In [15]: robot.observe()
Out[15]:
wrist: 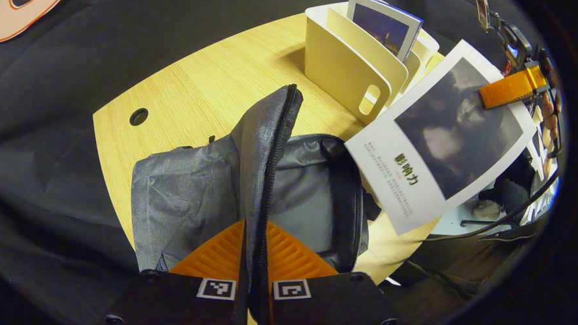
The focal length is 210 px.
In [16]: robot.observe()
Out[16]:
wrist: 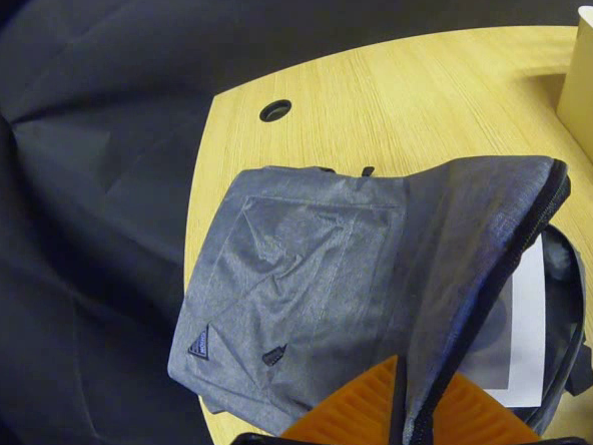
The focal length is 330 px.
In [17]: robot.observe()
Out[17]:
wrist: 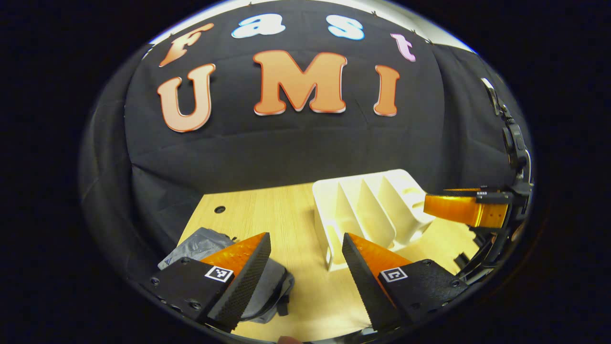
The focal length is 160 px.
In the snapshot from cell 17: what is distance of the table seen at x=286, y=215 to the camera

0.566 metres

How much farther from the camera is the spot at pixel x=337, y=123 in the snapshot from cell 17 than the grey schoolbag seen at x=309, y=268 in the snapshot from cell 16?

0.329 metres

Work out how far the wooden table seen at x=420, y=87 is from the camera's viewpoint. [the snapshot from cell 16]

0.410 metres

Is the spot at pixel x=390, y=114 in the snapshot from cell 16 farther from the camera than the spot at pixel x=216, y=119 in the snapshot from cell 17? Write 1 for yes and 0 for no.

0

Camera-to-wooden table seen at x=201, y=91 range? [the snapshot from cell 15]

0.429 metres

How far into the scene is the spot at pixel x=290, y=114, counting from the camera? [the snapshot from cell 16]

0.472 metres

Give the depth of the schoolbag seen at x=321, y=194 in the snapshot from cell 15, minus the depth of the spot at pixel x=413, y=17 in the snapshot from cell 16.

-0.104 metres

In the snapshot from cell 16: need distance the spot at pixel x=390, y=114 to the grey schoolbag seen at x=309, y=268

0.260 metres

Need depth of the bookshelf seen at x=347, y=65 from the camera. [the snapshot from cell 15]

0.347 metres

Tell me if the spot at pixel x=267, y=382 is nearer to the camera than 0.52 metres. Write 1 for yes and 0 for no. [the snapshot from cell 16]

1

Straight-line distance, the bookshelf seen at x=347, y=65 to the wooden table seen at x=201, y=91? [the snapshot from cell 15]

0.334 metres

